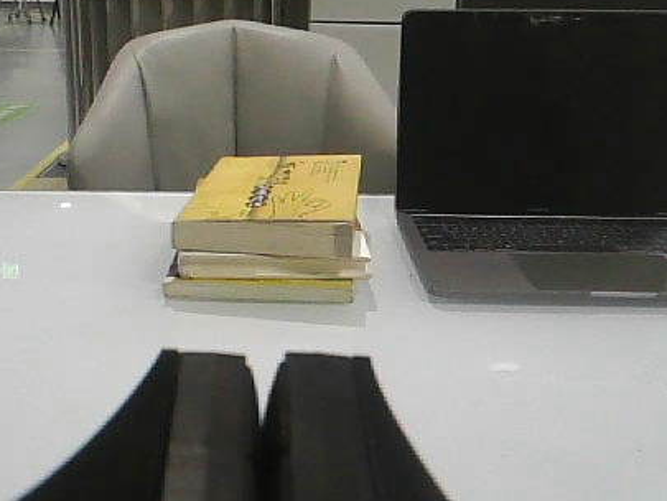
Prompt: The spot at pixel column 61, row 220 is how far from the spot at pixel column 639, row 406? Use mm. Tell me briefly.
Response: About 568 mm apart.

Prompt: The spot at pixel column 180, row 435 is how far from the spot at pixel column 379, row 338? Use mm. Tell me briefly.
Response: About 505 mm apart.

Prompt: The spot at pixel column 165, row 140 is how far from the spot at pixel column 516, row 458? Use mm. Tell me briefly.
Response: About 811 mm apart.

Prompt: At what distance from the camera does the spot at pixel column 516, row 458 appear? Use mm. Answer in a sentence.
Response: I'd say 463 mm.

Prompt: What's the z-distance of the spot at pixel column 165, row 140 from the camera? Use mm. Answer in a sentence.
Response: That's 1145 mm.

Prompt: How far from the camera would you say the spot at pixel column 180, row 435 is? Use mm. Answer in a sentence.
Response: The spot at pixel column 180, row 435 sits about 94 mm away.

